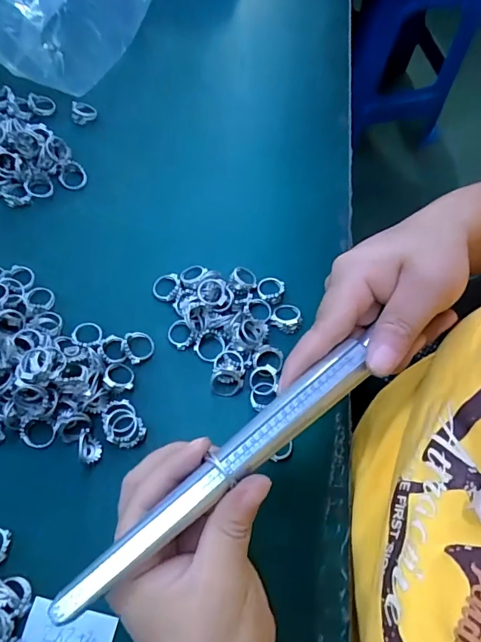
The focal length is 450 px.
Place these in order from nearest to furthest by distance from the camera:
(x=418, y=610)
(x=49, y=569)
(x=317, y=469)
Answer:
1. (x=418, y=610)
2. (x=49, y=569)
3. (x=317, y=469)

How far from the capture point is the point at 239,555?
0.199 meters

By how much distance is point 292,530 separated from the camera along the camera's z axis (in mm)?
307

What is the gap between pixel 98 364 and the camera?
0.319 m

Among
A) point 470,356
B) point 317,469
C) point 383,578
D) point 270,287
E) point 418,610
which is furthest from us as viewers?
point 270,287

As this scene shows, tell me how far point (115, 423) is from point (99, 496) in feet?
0.158

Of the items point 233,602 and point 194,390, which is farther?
point 194,390

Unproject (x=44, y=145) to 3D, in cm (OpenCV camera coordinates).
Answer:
(-16.6, -14.9, 38.1)

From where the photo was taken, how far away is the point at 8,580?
270 millimetres

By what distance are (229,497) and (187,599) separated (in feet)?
0.145

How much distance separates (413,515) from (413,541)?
0.48 inches

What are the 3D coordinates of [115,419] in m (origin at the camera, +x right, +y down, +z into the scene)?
(-0.085, 0.068, 0.308)

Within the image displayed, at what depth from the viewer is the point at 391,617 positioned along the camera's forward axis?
7.24 inches

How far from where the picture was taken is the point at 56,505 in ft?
0.962

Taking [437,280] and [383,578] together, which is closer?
[383,578]

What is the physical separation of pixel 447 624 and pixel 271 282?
0.822ft

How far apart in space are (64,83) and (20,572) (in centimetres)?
41.4

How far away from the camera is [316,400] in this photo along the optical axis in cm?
22.5

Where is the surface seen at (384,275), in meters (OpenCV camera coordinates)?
(0.077, -0.025, 0.240)

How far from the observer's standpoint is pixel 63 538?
288mm

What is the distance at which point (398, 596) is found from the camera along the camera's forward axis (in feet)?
0.610

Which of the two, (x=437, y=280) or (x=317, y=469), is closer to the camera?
(x=437, y=280)

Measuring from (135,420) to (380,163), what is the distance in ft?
3.681
